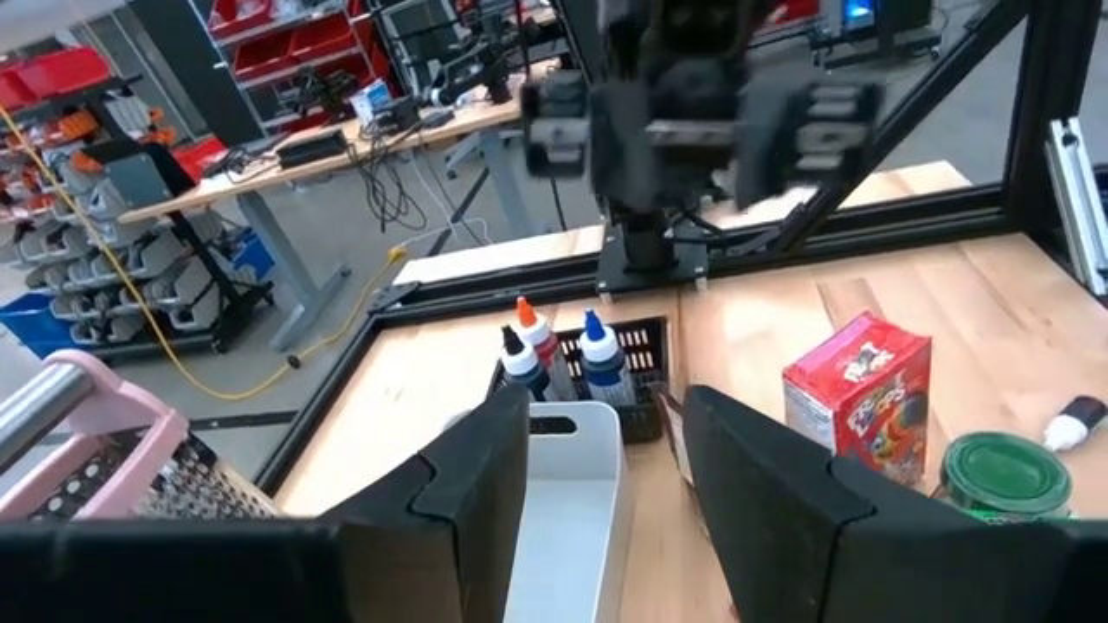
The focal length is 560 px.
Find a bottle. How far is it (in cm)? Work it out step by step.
Position in the image: (601, 353)
Edge pixels: (581, 366), (623, 353)
Size in pixels = √((623 − 581)² + (366 − 353)²) = 44 px
Physical size ≈ 3.4 cm
Distance = focal length × physical size ÷ size in pixels = 560 × 3.4 ÷ 44 = 43.3 cm
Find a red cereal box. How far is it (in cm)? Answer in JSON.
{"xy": [859, 381], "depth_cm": 30.2}
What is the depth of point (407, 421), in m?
0.572
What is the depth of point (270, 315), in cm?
293.5
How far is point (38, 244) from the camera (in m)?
2.572
